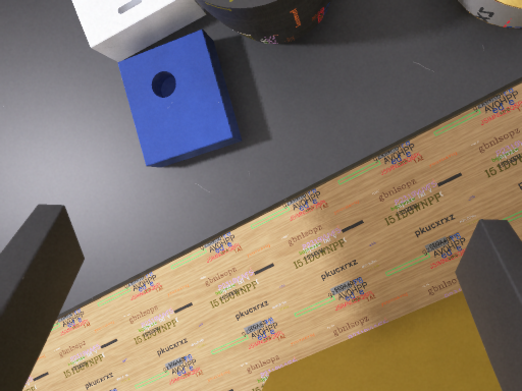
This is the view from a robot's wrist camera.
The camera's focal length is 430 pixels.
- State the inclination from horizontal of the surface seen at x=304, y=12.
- About 85 degrees
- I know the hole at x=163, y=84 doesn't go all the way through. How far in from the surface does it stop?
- About 1.4 centimeters
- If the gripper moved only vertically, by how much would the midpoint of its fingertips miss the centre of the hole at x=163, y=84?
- About 12.5 centimeters
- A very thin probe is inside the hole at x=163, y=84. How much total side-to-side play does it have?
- About 1.7 centimeters
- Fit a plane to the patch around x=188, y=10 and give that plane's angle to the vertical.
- About 0 degrees
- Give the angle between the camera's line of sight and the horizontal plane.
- About 78 degrees
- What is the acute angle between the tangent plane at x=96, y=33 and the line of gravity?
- About 90 degrees
